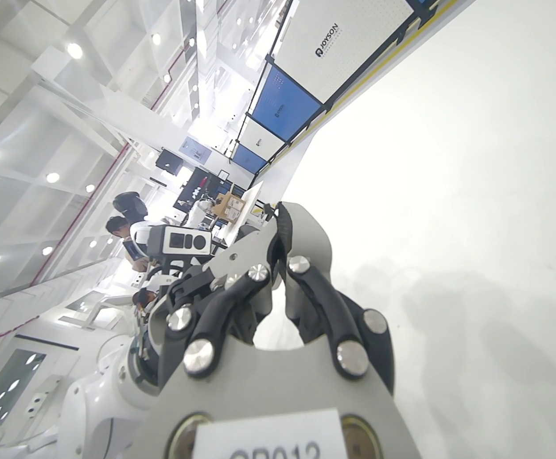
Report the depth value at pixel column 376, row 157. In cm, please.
approx. 28.6 cm
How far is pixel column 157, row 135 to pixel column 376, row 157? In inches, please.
approx. 215.3 in
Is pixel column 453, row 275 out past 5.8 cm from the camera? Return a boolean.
true
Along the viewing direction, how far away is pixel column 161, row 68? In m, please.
approx. 5.165 m
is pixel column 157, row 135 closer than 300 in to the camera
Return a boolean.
true
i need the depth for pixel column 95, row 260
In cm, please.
approx. 624.0 cm
